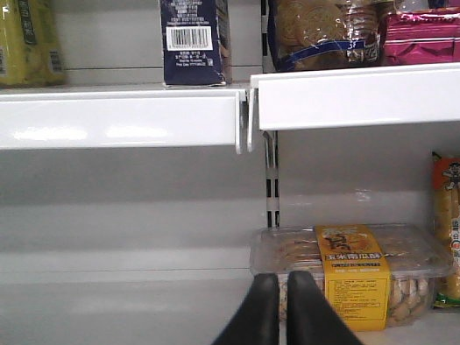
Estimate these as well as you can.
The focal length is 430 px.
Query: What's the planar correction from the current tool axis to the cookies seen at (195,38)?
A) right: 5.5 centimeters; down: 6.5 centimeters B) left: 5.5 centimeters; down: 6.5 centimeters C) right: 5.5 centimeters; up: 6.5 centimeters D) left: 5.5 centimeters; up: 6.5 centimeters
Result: D
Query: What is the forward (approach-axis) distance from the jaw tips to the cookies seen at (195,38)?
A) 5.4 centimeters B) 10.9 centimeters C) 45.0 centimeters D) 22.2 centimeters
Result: D
